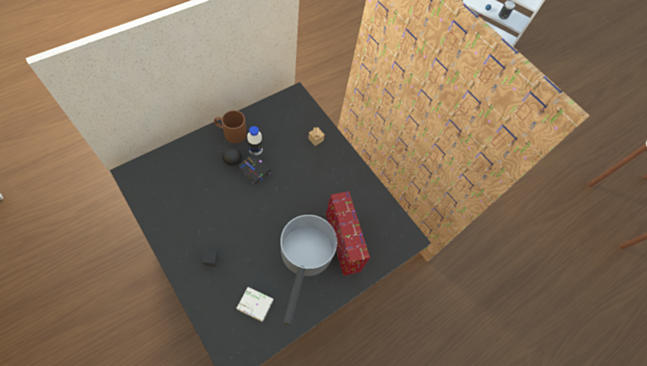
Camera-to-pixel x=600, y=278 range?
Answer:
7.1ft.
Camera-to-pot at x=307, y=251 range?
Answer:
4.3ft.
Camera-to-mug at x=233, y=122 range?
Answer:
4.9ft.
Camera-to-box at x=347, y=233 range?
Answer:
4.0ft.
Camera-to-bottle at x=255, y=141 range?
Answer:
4.6ft.
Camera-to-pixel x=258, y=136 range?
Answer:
4.6ft.
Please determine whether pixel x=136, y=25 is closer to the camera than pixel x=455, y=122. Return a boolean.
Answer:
True
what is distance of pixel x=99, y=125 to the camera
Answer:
4.2ft.
